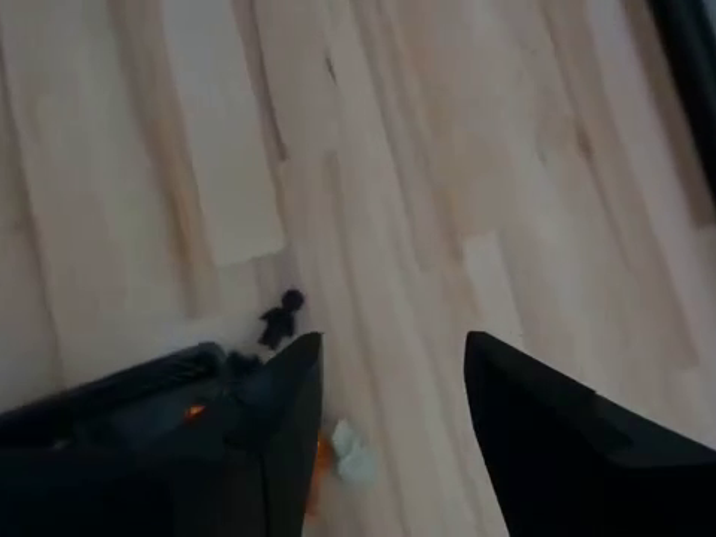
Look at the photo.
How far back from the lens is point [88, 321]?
Approximately 263 mm.
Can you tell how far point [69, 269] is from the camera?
The camera is 266 mm from point [69, 269].
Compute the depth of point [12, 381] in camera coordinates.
Roughly 255 mm.
